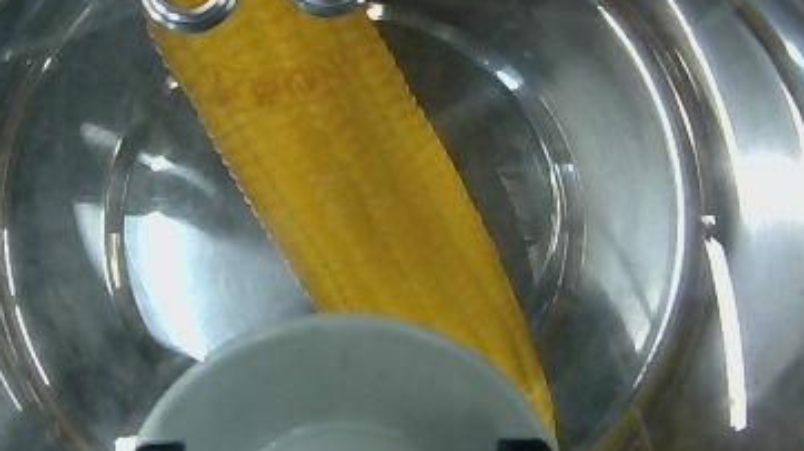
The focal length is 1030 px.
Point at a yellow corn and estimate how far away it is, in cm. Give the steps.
Position in the image: (309, 112)
Edges: (272, 238), (438, 139)
Size in pixels = √((438 − 272)² + (238 − 139)²) = 193 px
Actual size ≈ 4.6 cm
Distance = focal length × actual size ÷ size in pixels = 1030 × 4.6 ÷ 193 = 24.5 cm
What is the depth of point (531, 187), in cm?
28.7
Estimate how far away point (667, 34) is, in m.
0.242
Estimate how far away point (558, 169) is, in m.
0.283
